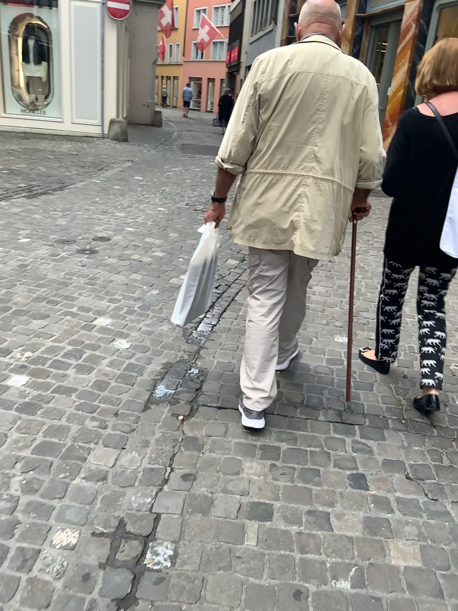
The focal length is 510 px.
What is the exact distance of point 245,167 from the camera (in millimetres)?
1972

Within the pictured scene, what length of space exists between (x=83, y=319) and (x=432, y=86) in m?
2.12

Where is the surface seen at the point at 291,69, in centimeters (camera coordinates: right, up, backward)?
(22, 81, -180)

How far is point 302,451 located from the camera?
6.57ft

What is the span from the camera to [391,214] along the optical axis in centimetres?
216

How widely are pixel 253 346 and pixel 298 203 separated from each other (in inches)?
24.0

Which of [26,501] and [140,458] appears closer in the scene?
[26,501]

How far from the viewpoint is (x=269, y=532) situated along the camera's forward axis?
5.31 feet

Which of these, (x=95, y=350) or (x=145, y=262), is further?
(x=145, y=262)

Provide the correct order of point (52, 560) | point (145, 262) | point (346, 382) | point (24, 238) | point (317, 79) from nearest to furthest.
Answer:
point (52, 560) → point (317, 79) → point (346, 382) → point (145, 262) → point (24, 238)

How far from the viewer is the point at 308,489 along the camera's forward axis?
5.93ft

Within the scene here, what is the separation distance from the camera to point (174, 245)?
4.48 metres

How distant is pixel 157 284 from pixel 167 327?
0.72 m

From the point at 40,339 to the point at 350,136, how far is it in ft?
6.02

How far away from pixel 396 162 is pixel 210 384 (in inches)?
50.9

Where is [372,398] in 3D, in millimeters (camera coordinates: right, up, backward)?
(671, -464, -2373)

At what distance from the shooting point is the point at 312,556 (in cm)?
154

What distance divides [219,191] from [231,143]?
195mm

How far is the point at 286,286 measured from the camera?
2.11m

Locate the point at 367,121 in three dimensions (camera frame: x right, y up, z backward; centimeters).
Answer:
(52, 66, -190)

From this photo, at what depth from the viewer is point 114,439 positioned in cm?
200

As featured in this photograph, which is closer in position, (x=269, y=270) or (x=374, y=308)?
(x=269, y=270)

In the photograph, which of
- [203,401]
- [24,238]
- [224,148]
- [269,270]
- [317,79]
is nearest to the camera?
[317,79]
